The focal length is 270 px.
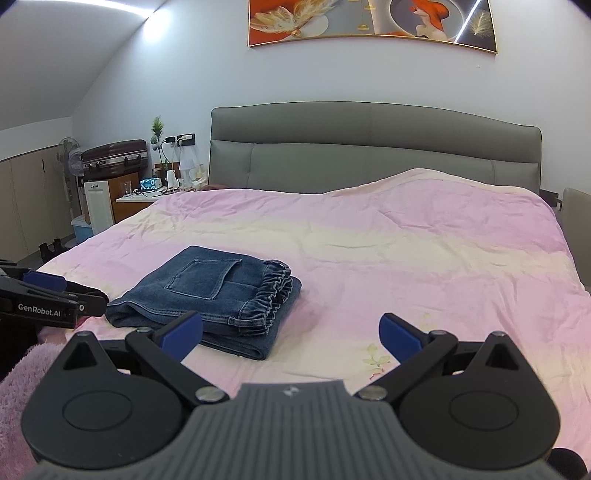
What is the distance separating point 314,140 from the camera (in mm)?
1307

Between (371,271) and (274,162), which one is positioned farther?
(274,162)

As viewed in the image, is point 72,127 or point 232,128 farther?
point 72,127

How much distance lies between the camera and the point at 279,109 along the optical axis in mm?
1341

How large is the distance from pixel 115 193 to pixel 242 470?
201.2 cm

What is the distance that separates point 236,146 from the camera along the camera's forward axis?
1441 mm

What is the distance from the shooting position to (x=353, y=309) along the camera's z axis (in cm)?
48.8

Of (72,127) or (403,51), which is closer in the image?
(403,51)

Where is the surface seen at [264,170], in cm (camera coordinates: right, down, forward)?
(-13.0, -41.4, 136.4)

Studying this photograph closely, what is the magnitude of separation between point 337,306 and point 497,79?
148.7 centimetres

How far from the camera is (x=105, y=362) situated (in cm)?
6.1

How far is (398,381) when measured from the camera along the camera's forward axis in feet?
0.202

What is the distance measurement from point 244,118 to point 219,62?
19.84 inches

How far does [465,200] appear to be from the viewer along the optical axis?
858mm

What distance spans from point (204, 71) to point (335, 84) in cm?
89.3

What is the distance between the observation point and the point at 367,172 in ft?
3.930

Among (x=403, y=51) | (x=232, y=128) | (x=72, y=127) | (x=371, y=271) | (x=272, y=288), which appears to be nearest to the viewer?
(x=272, y=288)

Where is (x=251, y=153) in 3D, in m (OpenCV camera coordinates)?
(-0.204, -0.522, 1.395)

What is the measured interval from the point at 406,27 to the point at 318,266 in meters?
1.393

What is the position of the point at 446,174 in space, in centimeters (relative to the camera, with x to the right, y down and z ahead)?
(66.2, -32.4, 100.1)

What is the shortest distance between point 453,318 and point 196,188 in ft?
5.024

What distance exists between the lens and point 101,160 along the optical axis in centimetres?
155.7

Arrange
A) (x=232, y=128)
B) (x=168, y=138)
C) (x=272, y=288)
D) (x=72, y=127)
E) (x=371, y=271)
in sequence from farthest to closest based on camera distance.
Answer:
(x=72, y=127) → (x=168, y=138) → (x=232, y=128) → (x=371, y=271) → (x=272, y=288)
